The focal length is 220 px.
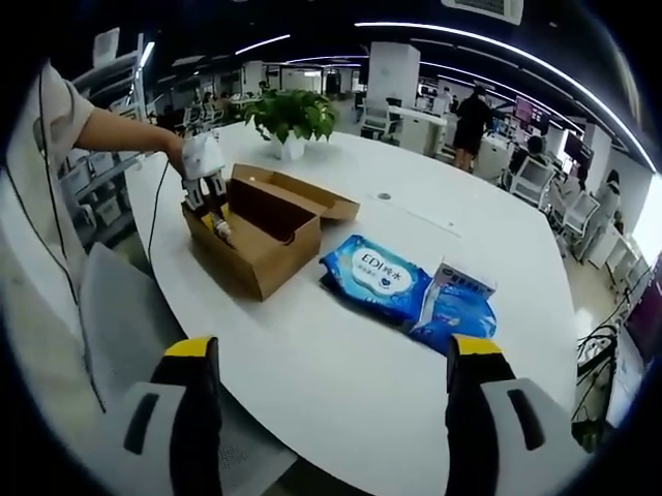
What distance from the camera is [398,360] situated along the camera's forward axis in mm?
276

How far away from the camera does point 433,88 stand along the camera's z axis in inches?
172.15

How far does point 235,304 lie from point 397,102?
5.69 meters

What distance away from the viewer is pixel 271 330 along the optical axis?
1.006 feet

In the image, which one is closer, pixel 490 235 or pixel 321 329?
pixel 321 329

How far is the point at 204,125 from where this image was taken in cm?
461.1

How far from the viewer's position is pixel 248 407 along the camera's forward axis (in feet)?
0.69

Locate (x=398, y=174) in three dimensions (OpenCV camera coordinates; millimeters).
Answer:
(254, -266, 770)

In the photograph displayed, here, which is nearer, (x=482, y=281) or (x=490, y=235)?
(x=482, y=281)

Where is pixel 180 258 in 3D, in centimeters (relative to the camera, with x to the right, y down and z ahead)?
(-33.8, 3.3, 40.1)

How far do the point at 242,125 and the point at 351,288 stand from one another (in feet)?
5.70

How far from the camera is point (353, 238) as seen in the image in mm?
412

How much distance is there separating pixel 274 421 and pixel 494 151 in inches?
127.16

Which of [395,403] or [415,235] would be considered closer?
[395,403]

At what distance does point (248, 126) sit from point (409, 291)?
168.0 centimetres

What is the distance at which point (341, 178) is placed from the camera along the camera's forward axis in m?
0.71

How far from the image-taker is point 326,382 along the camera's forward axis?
25.1 cm
